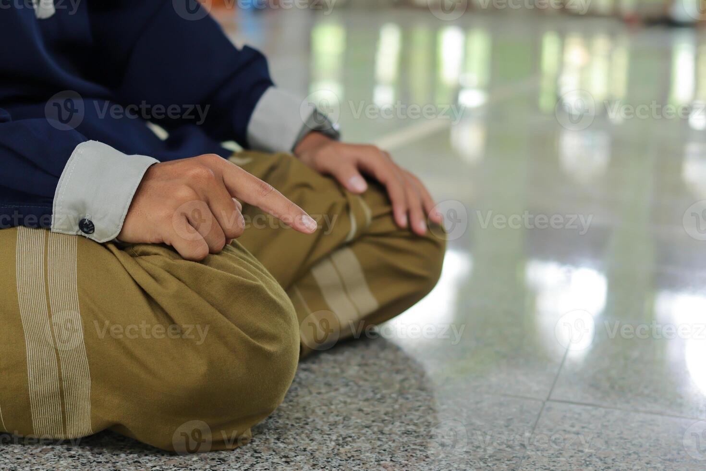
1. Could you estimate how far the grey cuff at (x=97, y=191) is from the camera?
The camera is separated from the grey cuff at (x=97, y=191) by 1.03 m.
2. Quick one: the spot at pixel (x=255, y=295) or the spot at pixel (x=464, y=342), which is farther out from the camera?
Between the spot at pixel (x=464, y=342) and the spot at pixel (x=255, y=295), the greater distance from the camera belongs to the spot at pixel (x=464, y=342).
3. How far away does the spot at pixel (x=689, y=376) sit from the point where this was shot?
From the lens, the spot at pixel (x=689, y=376) is about 1.27 m away.
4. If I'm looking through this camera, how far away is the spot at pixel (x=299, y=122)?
From where the picture was taken, the spot at pixel (x=299, y=122) is about 1.38 m away.
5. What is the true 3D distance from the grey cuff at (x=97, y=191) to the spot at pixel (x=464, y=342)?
Measured point to point, the grey cuff at (x=97, y=191) and the spot at pixel (x=464, y=342) are 0.51 m apart.
